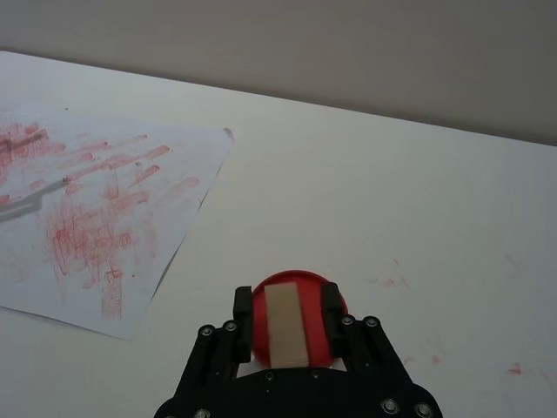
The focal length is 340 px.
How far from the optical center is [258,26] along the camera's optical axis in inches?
13.05

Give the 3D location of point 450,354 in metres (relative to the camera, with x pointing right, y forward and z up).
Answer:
(0.101, 0.199, -0.085)

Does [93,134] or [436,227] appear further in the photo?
[93,134]

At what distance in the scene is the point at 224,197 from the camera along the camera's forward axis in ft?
0.96

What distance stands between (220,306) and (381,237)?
12.8cm

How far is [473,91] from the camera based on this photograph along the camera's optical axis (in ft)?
0.98

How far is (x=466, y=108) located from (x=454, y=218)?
11.8 centimetres

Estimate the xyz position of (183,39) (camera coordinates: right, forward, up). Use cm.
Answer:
(-10.4, 37.7, 18.8)

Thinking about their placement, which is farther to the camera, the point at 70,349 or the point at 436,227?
the point at 436,227

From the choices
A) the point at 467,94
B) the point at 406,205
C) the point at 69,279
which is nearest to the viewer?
the point at 69,279

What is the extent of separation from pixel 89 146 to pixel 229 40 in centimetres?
17.9

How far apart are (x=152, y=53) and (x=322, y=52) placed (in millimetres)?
211

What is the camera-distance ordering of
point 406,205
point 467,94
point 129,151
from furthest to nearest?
1. point 129,151
2. point 467,94
3. point 406,205

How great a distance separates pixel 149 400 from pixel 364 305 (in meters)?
0.14

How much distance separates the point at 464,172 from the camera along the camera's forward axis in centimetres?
29.0

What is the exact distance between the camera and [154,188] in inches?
11.74

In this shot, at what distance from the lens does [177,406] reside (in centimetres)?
10.0

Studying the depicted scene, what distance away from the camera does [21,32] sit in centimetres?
46.2

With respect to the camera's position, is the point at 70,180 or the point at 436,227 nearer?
the point at 436,227

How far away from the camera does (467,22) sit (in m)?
0.26

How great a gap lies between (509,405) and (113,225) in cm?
28.5

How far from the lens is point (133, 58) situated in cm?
42.3

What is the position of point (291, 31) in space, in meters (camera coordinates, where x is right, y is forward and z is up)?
(0.014, 0.323, 0.169)
